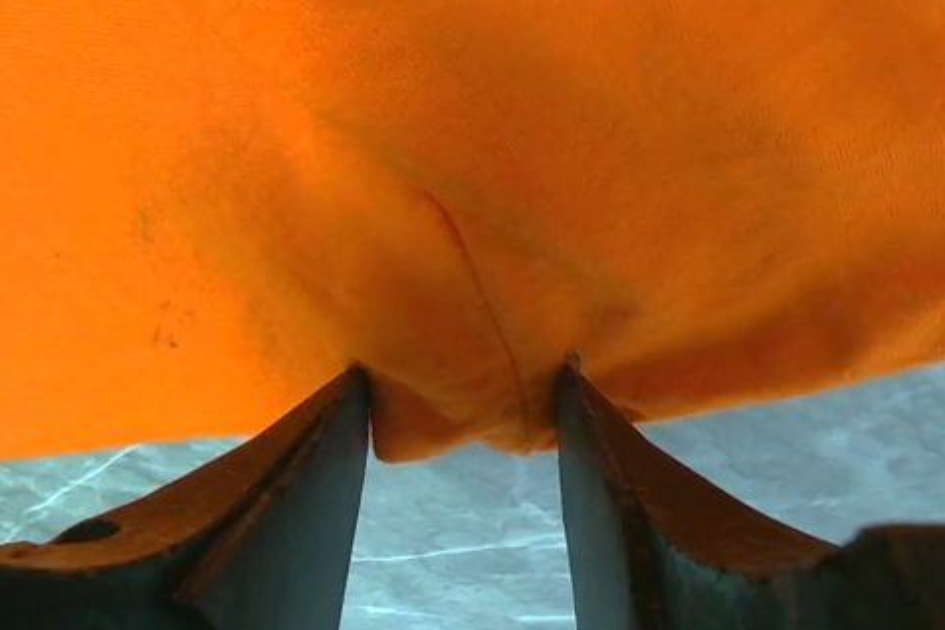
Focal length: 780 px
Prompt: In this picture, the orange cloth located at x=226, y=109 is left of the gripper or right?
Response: It's left for the orange cloth located at x=226, y=109.

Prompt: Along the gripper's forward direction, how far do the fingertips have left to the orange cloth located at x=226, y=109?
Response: Something like 12 mm.

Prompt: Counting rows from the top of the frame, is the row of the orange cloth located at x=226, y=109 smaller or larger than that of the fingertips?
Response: The row number is smaller for the orange cloth located at x=226, y=109.

